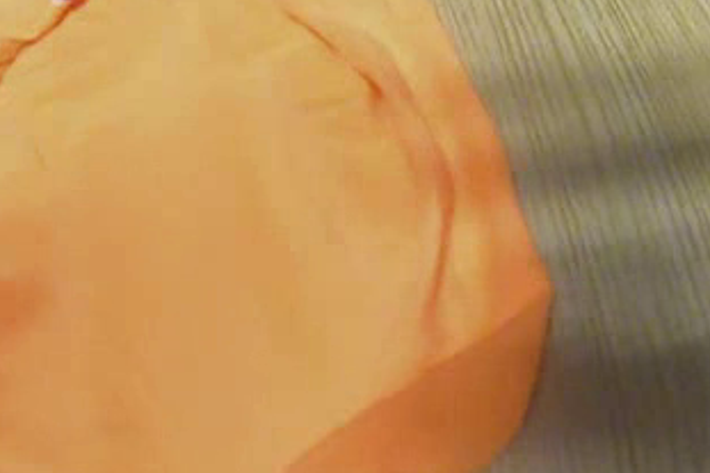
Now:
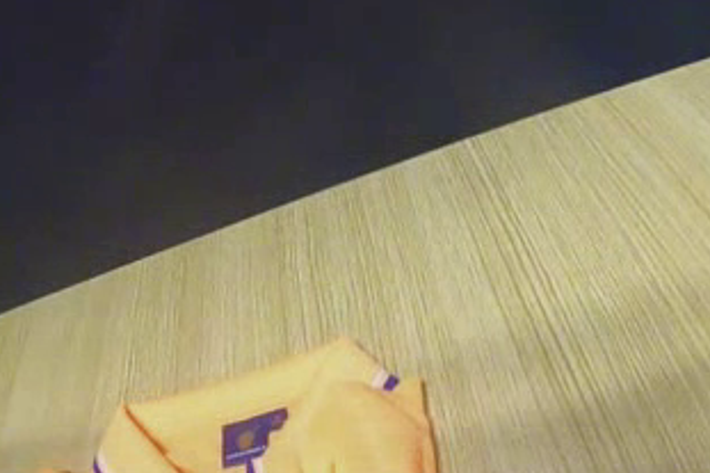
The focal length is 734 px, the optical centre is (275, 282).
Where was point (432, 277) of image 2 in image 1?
out of view
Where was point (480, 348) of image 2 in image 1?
out of view
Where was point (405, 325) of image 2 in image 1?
out of view
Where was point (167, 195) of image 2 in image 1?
out of view
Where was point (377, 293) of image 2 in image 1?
out of view
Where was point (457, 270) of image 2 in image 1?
out of view
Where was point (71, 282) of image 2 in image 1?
out of view
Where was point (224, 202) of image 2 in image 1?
out of view
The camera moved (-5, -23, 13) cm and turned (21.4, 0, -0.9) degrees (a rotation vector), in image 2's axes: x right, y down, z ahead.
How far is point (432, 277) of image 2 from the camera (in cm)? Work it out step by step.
Match in image 1: out of view, so can't triangulate
Depth by eye ≈ 41.4 cm
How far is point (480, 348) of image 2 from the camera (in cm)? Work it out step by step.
Match in image 1: out of view, so can't triangulate
Depth by eye ≈ 35.8 cm
